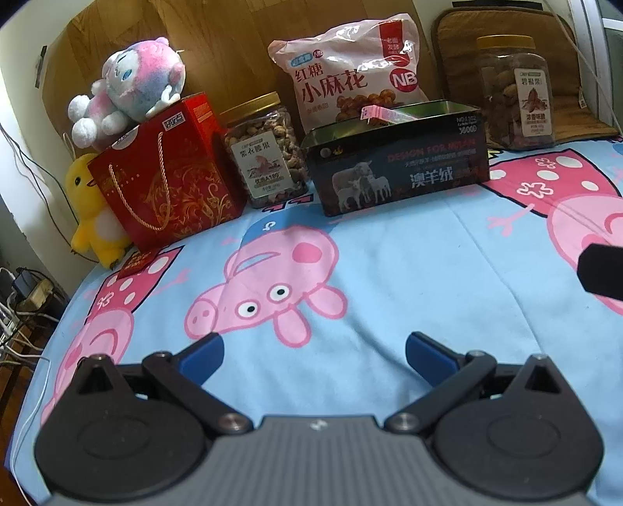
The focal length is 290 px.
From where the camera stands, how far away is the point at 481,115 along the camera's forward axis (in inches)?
9.59

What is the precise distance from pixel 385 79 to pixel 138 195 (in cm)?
41.7

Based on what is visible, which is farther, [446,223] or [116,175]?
[116,175]

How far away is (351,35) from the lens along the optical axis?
1.102ft

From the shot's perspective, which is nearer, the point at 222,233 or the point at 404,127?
the point at 404,127

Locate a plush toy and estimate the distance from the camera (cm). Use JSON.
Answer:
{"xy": [129, 97], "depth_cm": 29.8}

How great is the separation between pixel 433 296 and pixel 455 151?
0.582ft

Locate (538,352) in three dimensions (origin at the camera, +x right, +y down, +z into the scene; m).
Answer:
(0.134, 0.052, 0.134)

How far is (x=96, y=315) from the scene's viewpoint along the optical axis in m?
0.343

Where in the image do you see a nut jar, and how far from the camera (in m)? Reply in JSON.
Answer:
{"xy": [266, 151], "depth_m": 0.370}

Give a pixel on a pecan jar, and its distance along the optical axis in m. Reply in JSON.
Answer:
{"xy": [516, 93], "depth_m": 0.270}

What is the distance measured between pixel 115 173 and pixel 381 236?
405 millimetres

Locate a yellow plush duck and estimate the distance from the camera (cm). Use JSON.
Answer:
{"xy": [94, 206], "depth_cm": 39.1}

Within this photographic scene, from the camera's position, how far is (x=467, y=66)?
0.368m

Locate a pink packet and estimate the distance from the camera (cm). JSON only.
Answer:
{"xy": [383, 113], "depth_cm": 34.3}

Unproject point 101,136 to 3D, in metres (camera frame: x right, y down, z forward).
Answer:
(-0.343, -0.207, 0.326)

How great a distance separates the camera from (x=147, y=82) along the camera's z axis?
0.296m

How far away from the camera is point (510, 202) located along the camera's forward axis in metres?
0.243

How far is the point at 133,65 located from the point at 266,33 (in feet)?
0.718

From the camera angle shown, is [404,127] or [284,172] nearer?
[404,127]

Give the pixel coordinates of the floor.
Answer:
(12,405)

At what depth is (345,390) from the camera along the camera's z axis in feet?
0.538

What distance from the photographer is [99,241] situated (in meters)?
0.434
